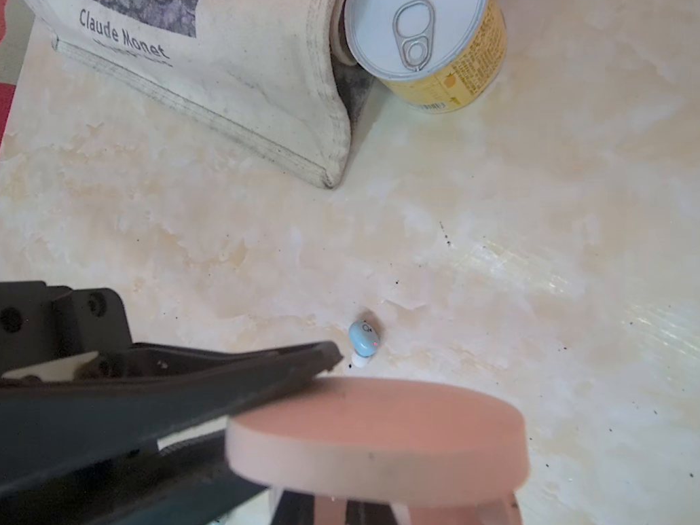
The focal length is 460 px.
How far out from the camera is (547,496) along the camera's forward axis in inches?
10.06

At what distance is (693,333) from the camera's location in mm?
229

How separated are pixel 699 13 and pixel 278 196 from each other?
0.841 feet

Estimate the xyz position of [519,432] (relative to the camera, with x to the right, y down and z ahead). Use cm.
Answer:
(2.9, 2.7, 8.4)

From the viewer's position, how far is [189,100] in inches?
14.24

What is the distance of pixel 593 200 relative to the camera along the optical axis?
24.5cm

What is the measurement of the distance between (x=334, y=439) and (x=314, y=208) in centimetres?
25.1

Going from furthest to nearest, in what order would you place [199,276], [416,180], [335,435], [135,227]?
[135,227], [199,276], [416,180], [335,435]

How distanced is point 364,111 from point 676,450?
0.786ft

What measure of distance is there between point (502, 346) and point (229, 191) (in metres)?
0.220

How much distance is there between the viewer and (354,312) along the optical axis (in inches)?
11.94

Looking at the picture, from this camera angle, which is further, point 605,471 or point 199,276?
point 199,276

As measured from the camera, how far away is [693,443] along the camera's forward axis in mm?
229

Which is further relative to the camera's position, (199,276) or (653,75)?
(199,276)

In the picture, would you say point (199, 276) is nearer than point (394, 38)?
No

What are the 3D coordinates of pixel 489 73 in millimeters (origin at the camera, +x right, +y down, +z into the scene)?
(78, -100, 255)

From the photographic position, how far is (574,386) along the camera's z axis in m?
0.250

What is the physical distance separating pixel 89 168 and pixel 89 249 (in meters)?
0.074

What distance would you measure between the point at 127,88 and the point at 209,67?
169 mm

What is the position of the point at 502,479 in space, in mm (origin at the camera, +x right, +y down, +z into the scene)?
(24, 32, 77)

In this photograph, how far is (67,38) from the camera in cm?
39.4

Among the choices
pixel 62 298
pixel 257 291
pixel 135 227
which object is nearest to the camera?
pixel 62 298

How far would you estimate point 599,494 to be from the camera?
0.245 meters
